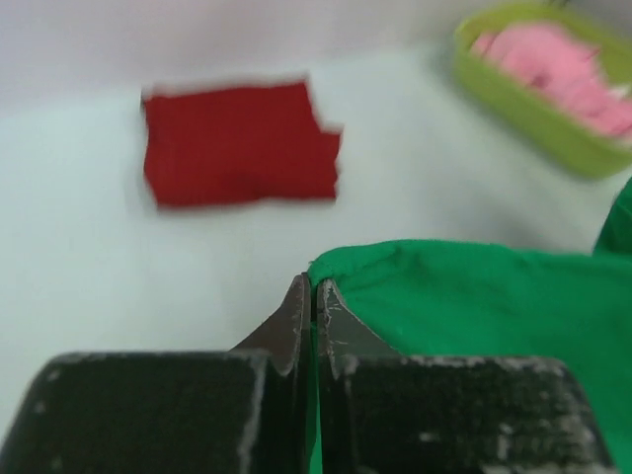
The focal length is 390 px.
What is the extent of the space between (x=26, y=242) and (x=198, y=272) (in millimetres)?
193

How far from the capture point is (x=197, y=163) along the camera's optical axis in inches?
18.20

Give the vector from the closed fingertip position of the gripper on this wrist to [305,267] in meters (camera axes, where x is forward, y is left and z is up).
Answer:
(0.296, 0.014, -0.013)

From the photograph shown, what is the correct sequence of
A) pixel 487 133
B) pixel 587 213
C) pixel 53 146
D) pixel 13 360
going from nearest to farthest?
1. pixel 13 360
2. pixel 53 146
3. pixel 587 213
4. pixel 487 133

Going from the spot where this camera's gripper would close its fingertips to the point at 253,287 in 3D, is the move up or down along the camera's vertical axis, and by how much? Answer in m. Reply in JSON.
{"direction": "down", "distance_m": 0.035}

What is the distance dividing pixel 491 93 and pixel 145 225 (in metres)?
0.540

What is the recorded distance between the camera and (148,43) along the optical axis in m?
0.516

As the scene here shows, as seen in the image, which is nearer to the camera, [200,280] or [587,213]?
[200,280]

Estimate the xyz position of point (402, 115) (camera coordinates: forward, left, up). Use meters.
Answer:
(0.610, -0.132, 0.198)

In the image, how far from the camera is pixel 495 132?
614mm

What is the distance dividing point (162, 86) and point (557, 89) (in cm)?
60.9

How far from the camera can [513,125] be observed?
1.982 feet

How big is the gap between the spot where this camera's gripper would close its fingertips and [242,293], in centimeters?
28.5

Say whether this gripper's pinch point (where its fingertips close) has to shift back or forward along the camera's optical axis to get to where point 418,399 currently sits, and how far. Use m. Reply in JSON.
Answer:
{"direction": "back", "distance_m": 0.117}

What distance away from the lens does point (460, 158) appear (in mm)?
573

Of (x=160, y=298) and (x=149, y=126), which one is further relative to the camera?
(x=149, y=126)

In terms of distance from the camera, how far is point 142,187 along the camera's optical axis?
0.479 meters

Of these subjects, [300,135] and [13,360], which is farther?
[300,135]

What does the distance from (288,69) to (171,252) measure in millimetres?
378

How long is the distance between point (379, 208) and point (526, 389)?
47.8 centimetres

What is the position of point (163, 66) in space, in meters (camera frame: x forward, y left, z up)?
(0.550, 0.224, 0.249)

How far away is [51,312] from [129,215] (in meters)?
0.131

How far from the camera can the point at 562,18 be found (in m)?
0.688

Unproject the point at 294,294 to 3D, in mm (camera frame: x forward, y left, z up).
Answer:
(122, 8, -17)

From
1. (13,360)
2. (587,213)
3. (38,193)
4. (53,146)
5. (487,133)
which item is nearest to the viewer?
(13,360)

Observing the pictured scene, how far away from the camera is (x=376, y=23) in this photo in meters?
0.640

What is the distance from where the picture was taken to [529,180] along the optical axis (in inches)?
22.27
